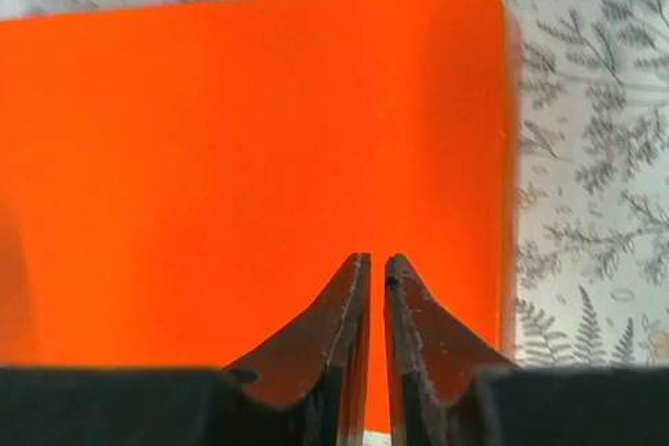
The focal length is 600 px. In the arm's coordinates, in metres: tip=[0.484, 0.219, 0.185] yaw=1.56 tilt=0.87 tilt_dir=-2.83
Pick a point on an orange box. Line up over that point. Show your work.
Orange box: pixel (201, 144)
Going straight down, the gripper lands at: (467, 219)
Gap right in the picture ≈ -0.126 m
Gap up in the picture ≈ 0.032 m
Picture right, in the arm's axes = (cos(yaw), sin(yaw)) = (cos(1.56), sin(1.56)) = (0.011, 1.000)
Picture up, in the arm's axes = (-sin(yaw), cos(yaw)) = (-1.000, 0.011)
Move = gap right × picture right + gap up × picture up = -0.126 × (0.011, 1.000) + 0.032 × (-1.000, 0.011) = (-0.033, -0.126) m
Target = tip + move = (0.484, 0.219) + (-0.033, -0.126) = (0.451, 0.093) m
Distance to move = √((-0.033)² + (-0.126)²) = 0.130 m
Lined up to begin with (within 0.02 m)? 0.130 ≥ 0.02, so no
